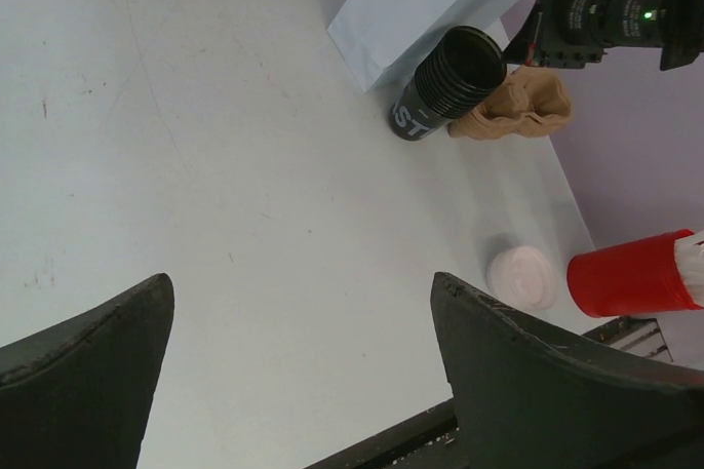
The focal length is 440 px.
Question: I need to know which of the black cup near [459, 76] and the white lid is farther from the camera. Tell me briefly.
Answer: The white lid is deeper.

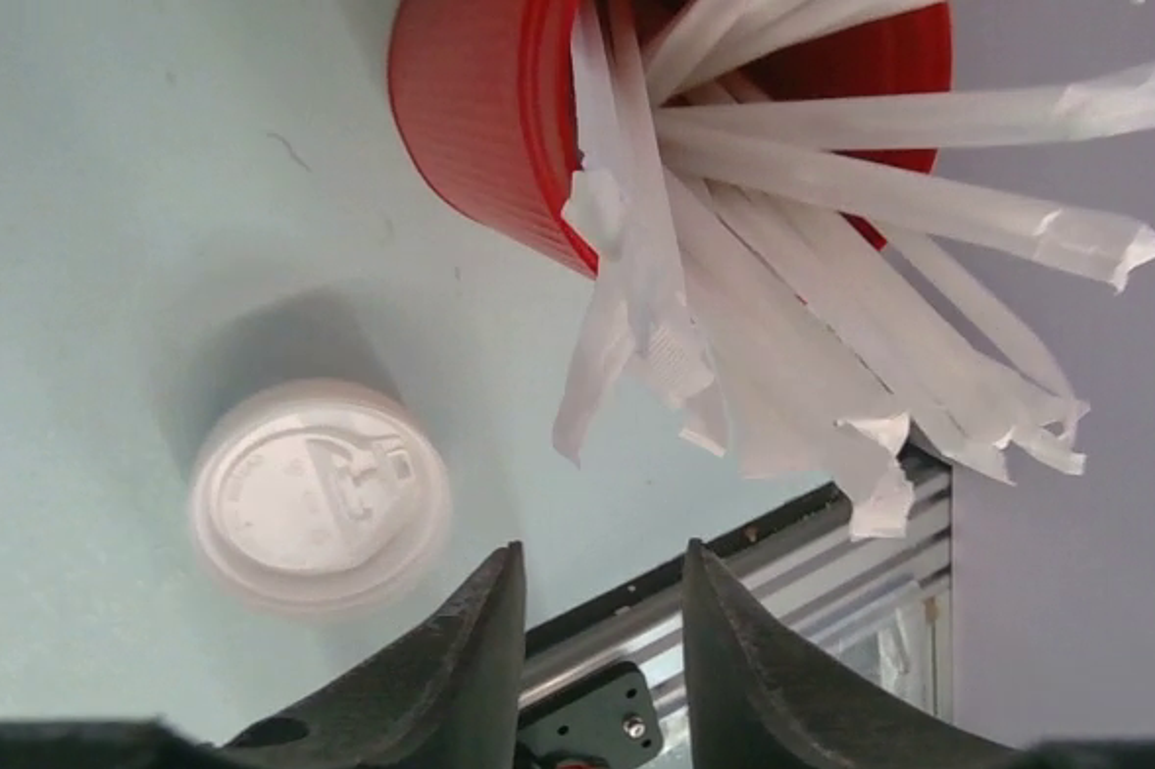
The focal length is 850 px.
Question: I need to know which of the red cup and the white lid is farther from the camera. Tell me briefly.
Answer: The white lid is deeper.

